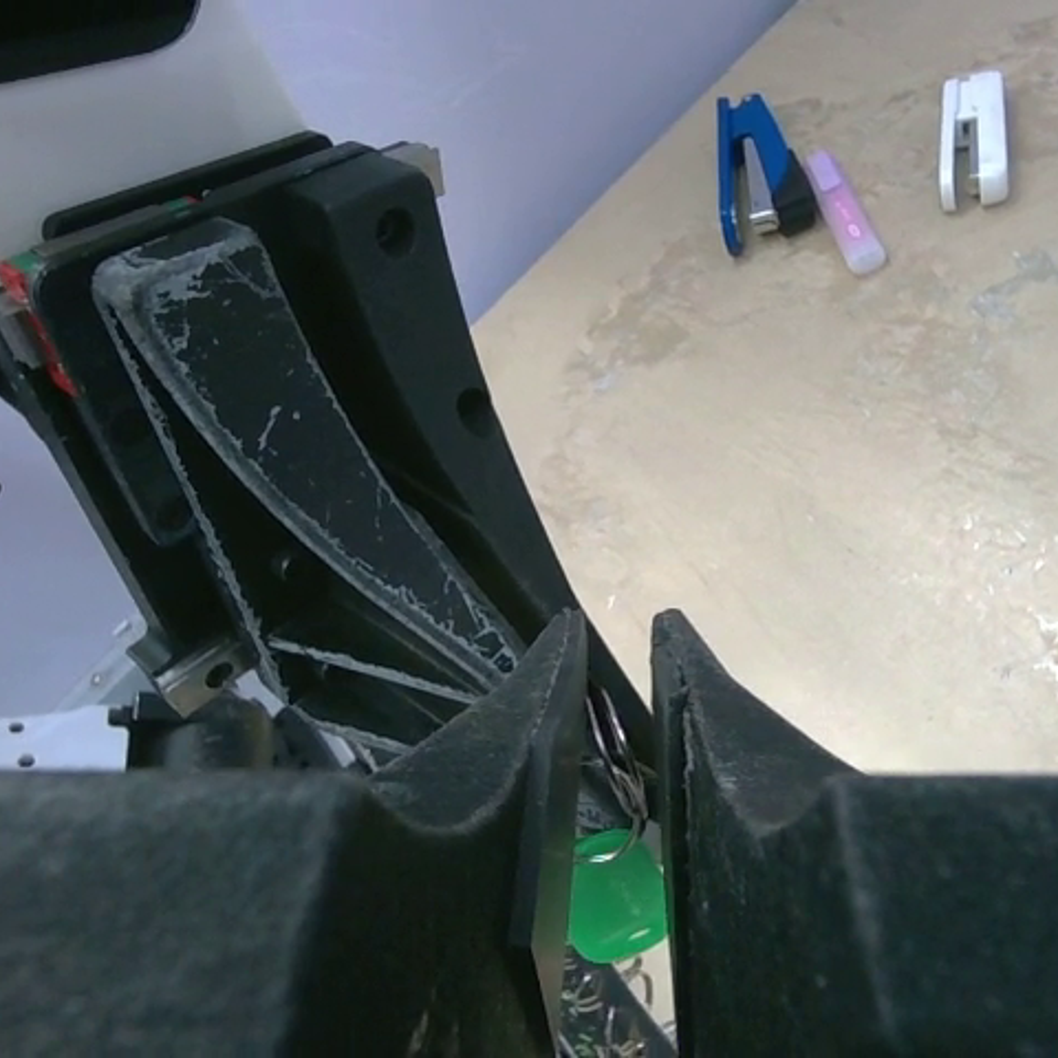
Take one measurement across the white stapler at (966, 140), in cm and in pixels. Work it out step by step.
Real size ≈ 3.8 cm
Endpoints: (942, 142), (1006, 139)
Size in the image = √((1006 − 942)² + (142 − 139)²) = 64 px
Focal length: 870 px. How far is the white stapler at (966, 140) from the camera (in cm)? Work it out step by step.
Distance = focal length × real size / size in the image = 870 × 3.8 / 64 = 51.7 cm
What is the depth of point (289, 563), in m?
0.16
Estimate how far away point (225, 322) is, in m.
0.12
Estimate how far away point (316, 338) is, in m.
0.14
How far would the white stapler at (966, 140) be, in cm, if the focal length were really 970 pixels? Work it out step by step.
Distance = focal length × real size / size in the image = 970 × 3.8 / 64 = 57.6 cm
